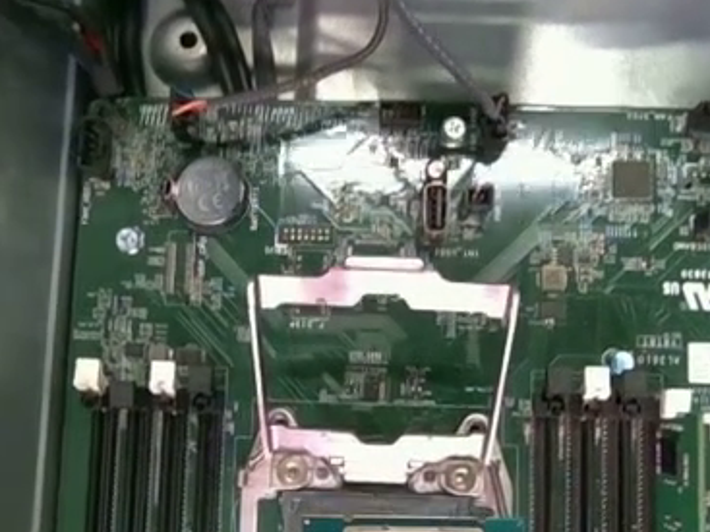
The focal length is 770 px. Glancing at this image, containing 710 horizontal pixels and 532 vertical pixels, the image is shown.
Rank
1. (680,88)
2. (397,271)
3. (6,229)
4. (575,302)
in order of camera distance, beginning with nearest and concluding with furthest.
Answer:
(397,271) < (6,229) < (575,302) < (680,88)

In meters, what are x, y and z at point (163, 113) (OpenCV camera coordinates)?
(-0.058, -0.046, 0.234)

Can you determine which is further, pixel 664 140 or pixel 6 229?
pixel 664 140

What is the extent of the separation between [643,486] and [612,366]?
34 mm

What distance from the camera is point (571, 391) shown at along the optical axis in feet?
0.664

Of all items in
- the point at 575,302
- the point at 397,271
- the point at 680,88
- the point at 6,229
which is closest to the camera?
the point at 397,271

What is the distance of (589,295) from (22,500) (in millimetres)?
166

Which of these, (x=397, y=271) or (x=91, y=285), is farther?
(x=91, y=285)

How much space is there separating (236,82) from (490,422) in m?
0.131

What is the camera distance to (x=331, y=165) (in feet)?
0.751

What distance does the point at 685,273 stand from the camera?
0.718 feet

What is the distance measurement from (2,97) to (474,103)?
0.129 metres

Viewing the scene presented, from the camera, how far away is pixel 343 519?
0.151 metres

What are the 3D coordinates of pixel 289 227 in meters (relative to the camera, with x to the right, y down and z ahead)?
(-0.019, -0.011, 0.226)

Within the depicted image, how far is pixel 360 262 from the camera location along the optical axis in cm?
16.9

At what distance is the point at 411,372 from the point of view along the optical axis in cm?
21.7

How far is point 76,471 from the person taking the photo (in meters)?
0.215

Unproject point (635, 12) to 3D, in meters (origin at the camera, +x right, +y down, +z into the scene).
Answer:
(0.090, -0.081, 0.248)

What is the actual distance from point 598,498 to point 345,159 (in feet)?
0.394

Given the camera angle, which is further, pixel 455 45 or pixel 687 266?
pixel 455 45

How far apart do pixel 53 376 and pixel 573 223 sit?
0.156 metres

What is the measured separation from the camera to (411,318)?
0.220m

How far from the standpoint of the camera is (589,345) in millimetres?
217
